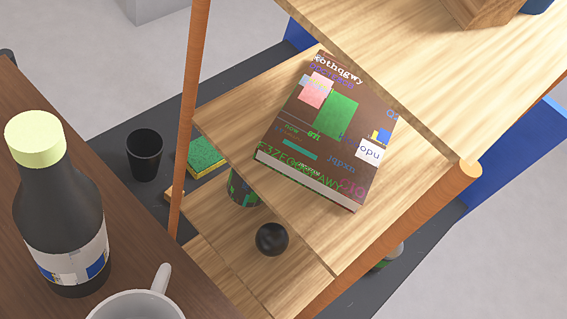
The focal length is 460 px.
**Which is the more faraway one, the book @ [330, 133] or the cup @ [144, 148]? Answer in a sentence.**
Of the pair the book @ [330, 133] and the cup @ [144, 148], the one farther out is the cup.

**Which has the larger distance to the camera, the spot at [45, 92] or the ball @ [271, 239]? Answer in a sentence.**
Between the spot at [45, 92] and the ball @ [271, 239], the greater distance from the camera belongs to the spot at [45, 92].

**Estimate the real-world distance between the spot at [45, 92] and the mug @ [140, 302]. Answer in a sentence.**
The actual distance between the spot at [45, 92] and the mug @ [140, 302] is close to 193.3 centimeters.

**Report the depth value at the mug @ [140, 302]. Answer in a sentence.**
From the viewpoint of this photo, the mug @ [140, 302] is 40.1 centimeters away.

